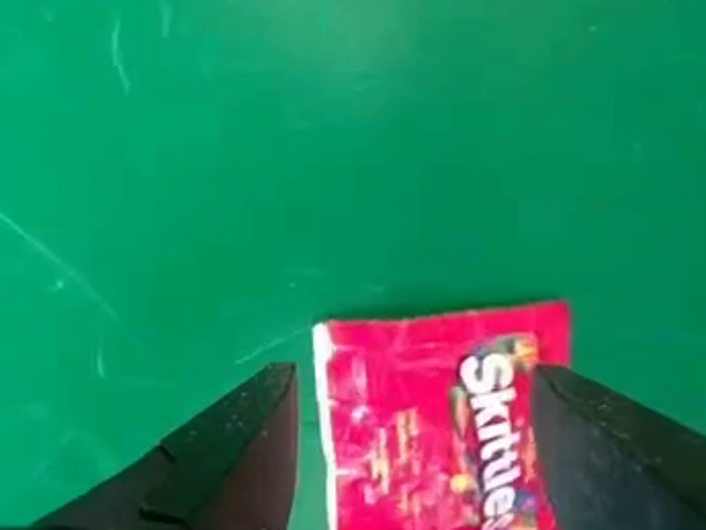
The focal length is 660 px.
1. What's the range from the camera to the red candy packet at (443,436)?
about 19.0cm
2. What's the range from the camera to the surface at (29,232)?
about 17.7cm
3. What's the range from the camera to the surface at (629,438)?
about 7.7cm
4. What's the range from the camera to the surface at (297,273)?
about 18.6cm
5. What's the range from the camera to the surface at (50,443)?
about 18.9cm
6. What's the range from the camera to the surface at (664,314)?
about 20.0cm
